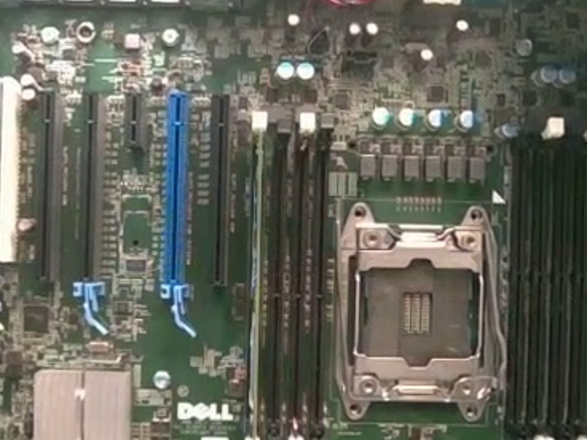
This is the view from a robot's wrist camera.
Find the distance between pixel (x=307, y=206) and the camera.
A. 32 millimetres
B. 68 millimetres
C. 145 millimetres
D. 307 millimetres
D. 307 millimetres
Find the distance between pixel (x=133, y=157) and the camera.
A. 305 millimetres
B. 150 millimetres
A. 305 millimetres
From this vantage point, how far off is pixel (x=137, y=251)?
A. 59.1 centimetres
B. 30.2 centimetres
B. 30.2 centimetres
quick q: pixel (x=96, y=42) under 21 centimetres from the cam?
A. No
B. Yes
A. No
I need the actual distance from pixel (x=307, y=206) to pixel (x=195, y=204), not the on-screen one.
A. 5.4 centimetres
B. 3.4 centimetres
A. 5.4 centimetres
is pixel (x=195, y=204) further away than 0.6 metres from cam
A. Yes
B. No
B. No
